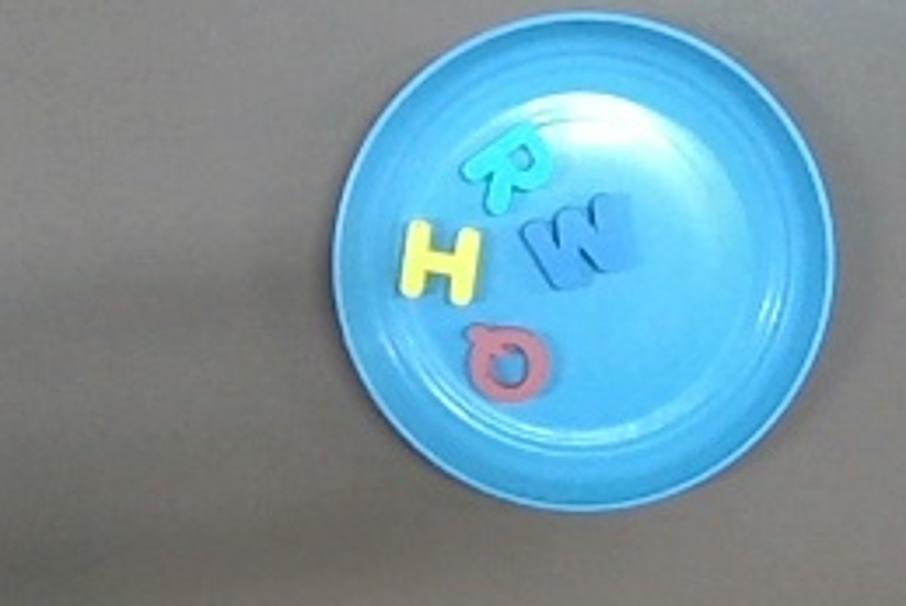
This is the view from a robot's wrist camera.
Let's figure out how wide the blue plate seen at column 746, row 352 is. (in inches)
7.8 inches
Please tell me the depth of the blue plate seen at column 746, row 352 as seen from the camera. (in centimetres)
55.4 centimetres
